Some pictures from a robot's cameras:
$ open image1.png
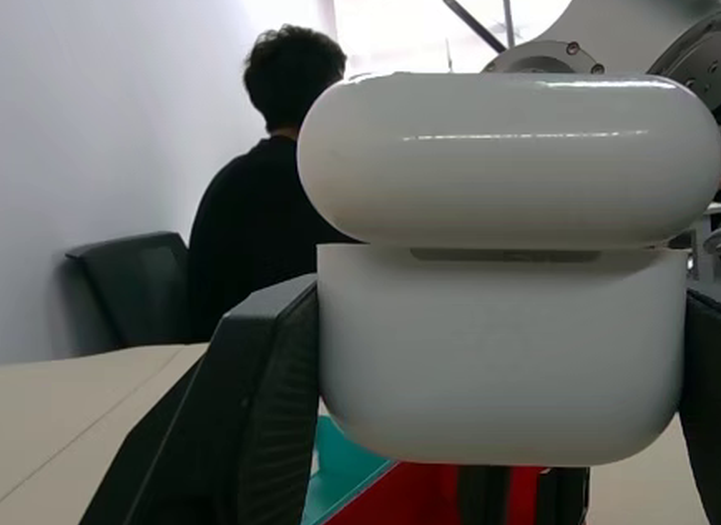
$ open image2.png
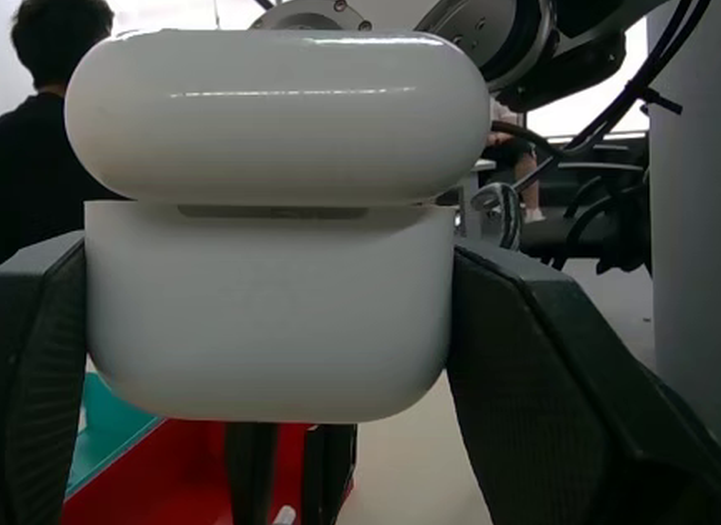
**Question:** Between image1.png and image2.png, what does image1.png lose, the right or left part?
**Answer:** right

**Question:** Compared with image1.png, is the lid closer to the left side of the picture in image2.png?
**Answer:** yes

